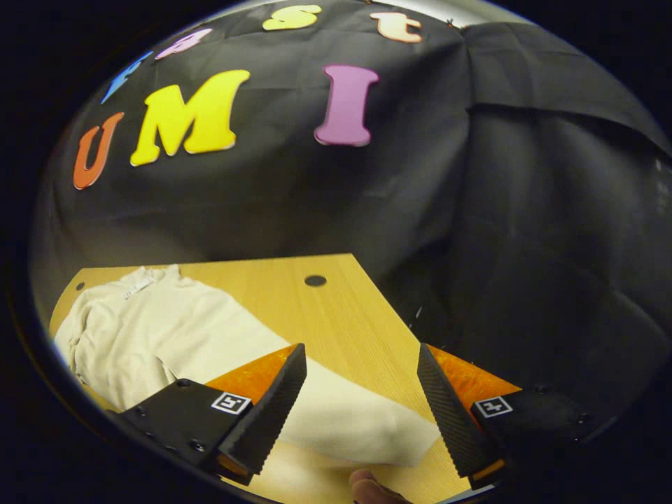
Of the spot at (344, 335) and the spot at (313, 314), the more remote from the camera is the spot at (313, 314).
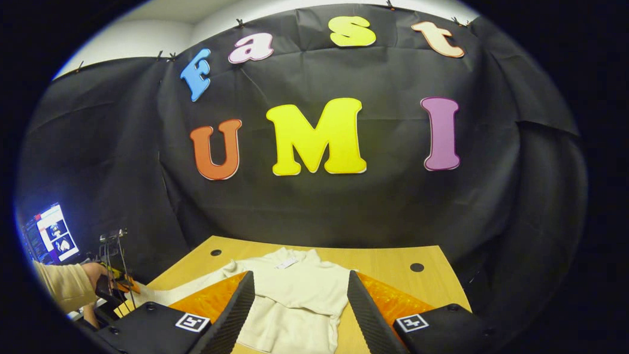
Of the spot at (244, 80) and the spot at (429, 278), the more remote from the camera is the spot at (244, 80).
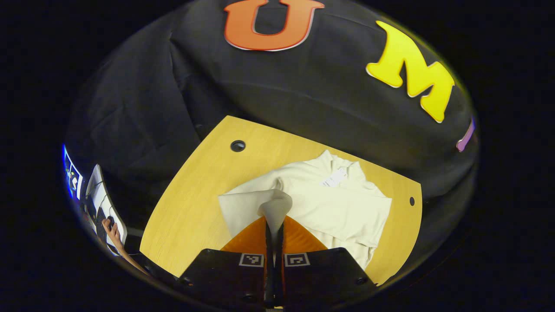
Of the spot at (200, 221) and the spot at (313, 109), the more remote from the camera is the spot at (313, 109).
